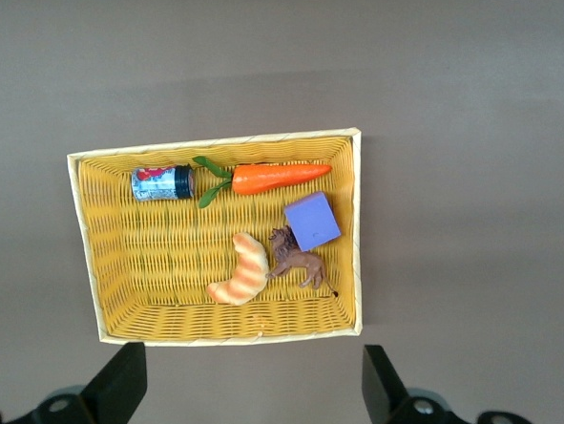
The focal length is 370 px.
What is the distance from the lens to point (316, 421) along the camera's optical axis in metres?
0.611

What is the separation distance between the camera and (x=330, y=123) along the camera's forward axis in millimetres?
539

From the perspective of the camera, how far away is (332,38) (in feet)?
1.710

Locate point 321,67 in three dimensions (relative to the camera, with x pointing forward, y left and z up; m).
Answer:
(0.527, -0.056, 0.206)

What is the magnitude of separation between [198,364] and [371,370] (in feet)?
1.765

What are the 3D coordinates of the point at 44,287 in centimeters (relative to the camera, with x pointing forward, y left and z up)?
(59.1, 38.5, -12.3)

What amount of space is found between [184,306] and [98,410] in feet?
1.617

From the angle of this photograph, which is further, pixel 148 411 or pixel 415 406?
pixel 148 411

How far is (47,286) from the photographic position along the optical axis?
59.1 cm

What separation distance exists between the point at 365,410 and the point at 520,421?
0.586 meters

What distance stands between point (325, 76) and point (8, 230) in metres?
0.545

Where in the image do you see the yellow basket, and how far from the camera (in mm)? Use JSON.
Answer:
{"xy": [119, 236], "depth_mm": 564}

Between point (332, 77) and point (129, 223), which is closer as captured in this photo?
point (332, 77)

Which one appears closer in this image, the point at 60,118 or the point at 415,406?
the point at 415,406

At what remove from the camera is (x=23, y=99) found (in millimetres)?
545

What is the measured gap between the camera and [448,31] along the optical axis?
1.692ft

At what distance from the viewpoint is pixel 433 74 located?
52.5cm

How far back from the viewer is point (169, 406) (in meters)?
0.615
